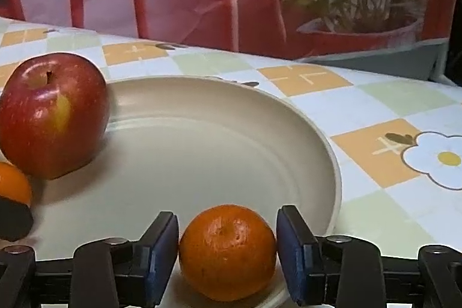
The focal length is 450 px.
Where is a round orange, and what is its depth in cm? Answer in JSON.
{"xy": [229, 261], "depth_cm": 13.1}
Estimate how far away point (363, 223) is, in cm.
20.0
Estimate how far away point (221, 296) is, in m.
0.138
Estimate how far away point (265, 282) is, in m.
0.138
